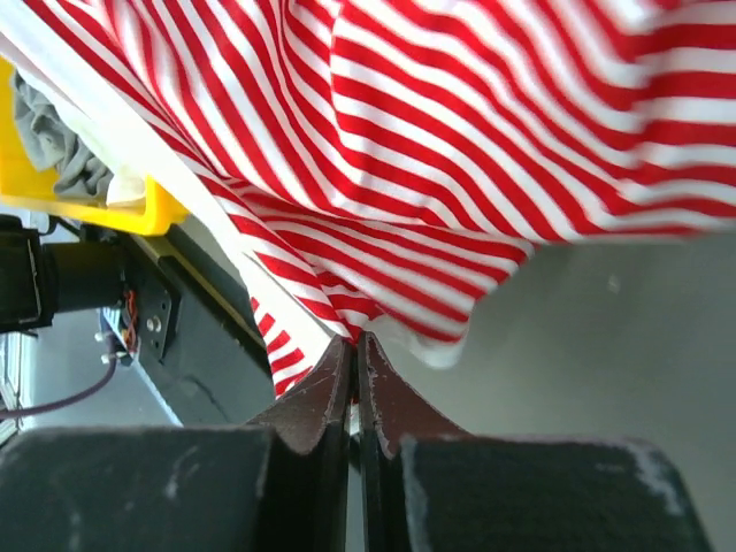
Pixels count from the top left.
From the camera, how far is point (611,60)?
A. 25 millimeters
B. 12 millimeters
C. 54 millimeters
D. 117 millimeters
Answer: D
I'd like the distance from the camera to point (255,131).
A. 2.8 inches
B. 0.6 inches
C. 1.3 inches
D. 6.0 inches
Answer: D
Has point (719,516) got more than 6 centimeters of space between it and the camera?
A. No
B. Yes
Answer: B
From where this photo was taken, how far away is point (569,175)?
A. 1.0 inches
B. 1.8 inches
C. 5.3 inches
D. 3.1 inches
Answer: C
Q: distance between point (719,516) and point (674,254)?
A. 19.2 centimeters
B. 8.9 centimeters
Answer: B
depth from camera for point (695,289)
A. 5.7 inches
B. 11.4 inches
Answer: A
